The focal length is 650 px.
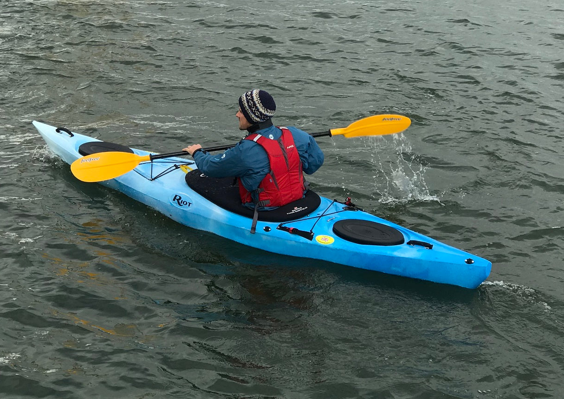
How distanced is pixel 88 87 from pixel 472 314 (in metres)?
6.30

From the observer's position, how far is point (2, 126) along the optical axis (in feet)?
25.9

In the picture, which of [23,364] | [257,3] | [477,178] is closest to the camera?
[23,364]

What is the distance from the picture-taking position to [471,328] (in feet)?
16.0

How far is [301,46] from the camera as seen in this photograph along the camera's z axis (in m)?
10.6

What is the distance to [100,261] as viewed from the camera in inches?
221

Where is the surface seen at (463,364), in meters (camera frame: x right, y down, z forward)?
(1.25, 1.14, 4.51)

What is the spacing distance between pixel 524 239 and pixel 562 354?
1624mm

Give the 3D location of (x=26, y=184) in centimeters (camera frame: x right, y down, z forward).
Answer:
(-264, -15, 676)

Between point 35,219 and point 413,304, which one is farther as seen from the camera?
point 35,219

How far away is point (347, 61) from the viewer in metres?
10.1

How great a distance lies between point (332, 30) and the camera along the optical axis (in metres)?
11.2

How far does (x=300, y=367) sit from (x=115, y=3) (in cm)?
957

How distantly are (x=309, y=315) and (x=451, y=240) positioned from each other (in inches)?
68.9

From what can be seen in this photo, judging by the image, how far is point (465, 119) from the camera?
836 centimetres

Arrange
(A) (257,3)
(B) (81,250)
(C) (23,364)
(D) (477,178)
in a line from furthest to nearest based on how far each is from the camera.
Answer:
1. (A) (257,3)
2. (D) (477,178)
3. (B) (81,250)
4. (C) (23,364)

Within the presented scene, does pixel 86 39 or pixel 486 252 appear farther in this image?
pixel 86 39

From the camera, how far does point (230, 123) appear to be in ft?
27.2

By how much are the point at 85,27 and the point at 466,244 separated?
7.79 meters

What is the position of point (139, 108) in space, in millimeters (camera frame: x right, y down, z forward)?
(-1878, -1200, 8602)

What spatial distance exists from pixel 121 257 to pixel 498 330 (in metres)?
3.16

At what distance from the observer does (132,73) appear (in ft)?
31.3

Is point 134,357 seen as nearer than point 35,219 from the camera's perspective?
Yes
